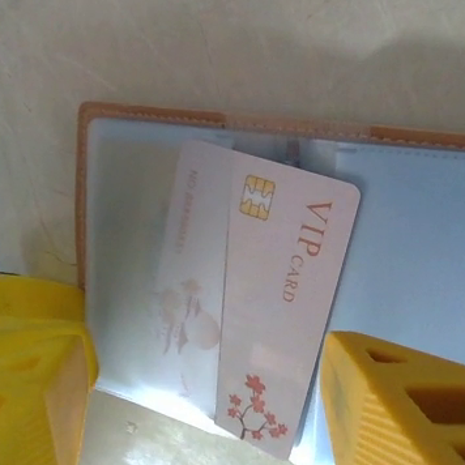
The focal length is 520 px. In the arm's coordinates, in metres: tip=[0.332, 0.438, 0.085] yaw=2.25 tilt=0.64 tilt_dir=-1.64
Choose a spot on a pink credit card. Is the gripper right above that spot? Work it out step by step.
Pink credit card: pixel (265, 286)
Where the gripper would land: (296, 289)
Gap right in the picture ~ -0.009 m
Gap up in the picture ~ 0.000 m
Picture right, in the arm's axes = (cos(yaw), sin(yaw)) = (cos(2.25), sin(2.25)) = (-0.628, 0.778)
Picture up, in the arm's axes = (-sin(yaw), cos(yaw)) = (-0.778, -0.628)
Move = gap right * picture right + gap up * picture up = -0.009 * (-0.628, 0.778) + 0.000 * (-0.778, -0.628) = (0.006, -0.007) m
Goal = tip + move = (0.332, 0.438) + (0.006, -0.007) = (0.338, 0.431) m
Length of the move = sqrt(0.006**2 + (-0.007)**2) = 0.009 m
Lined up (within 0.02 m)? 0.009 < 0.02, so yes
